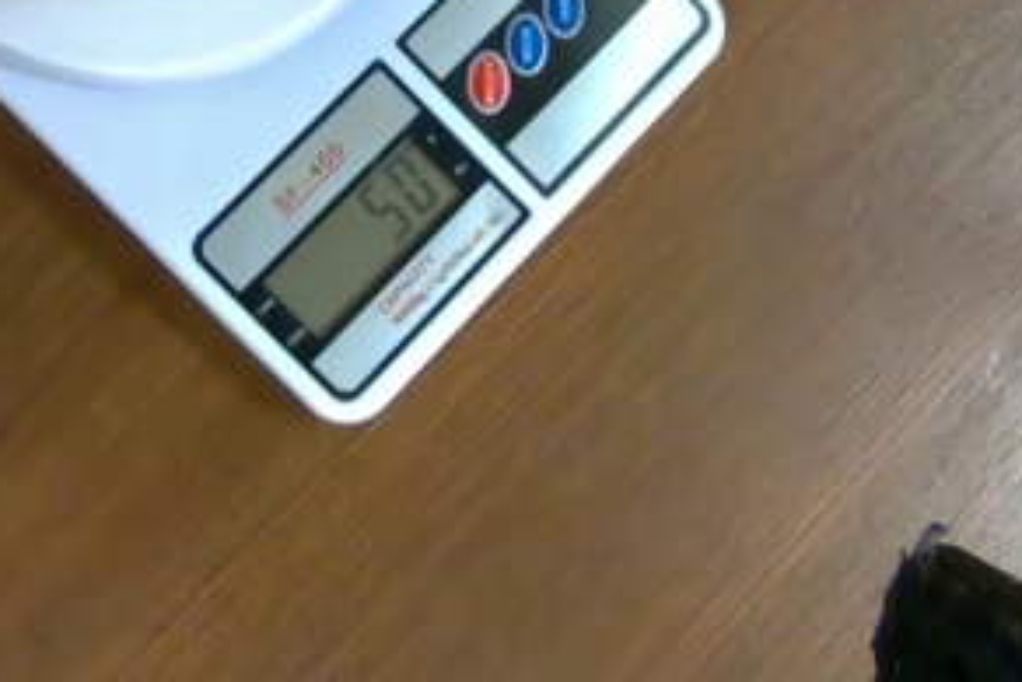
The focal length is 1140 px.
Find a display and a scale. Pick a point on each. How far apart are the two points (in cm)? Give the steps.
Display: at (397, 204), depth ≈ 28.7 cm
Scale: at (344, 117), depth ≈ 28.6 cm
Offset across the image ≈ 2.6 cm
Depth offset = 28.7 - 28.6 = 0.1 cm
Straight-line distance = sqrt(offset across the image^2 + depth offset^2) = sqrt(2.6^2 + 0.1^2) = 2.6 cm
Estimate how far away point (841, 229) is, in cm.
31.2
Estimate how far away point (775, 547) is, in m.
0.30
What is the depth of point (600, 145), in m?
0.30
